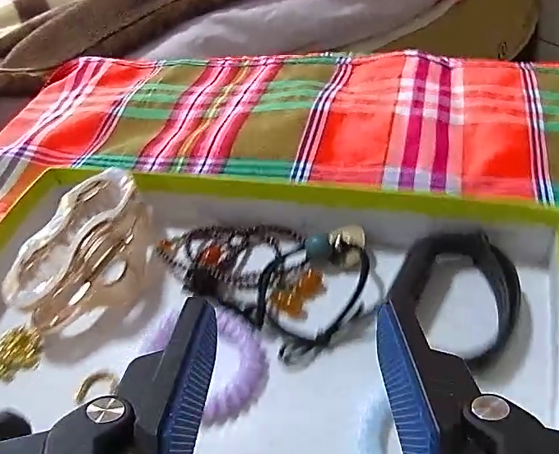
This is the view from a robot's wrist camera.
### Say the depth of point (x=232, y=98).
34.8 cm.

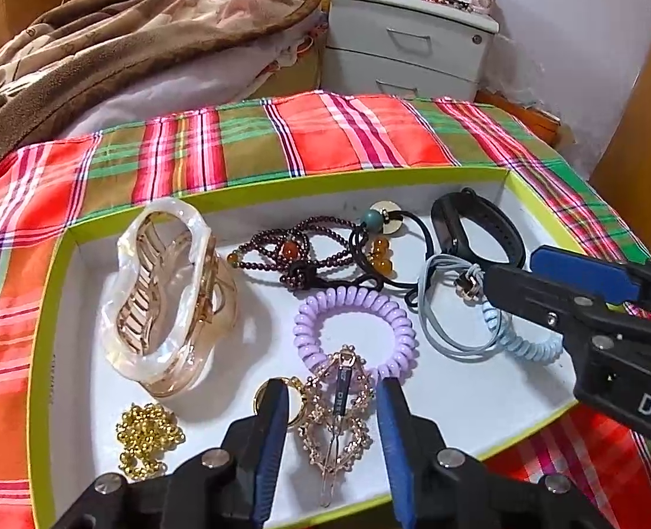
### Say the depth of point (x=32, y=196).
21.0 cm.

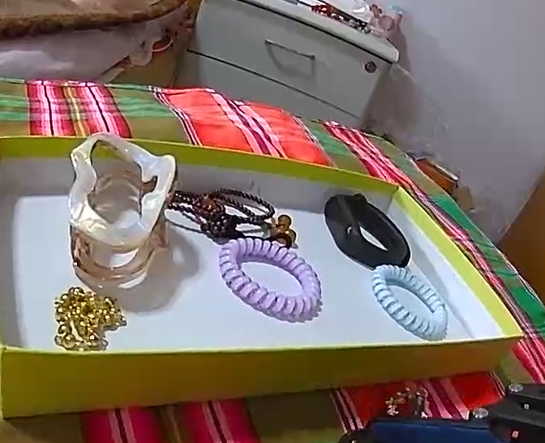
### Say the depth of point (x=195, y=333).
20.3 cm.

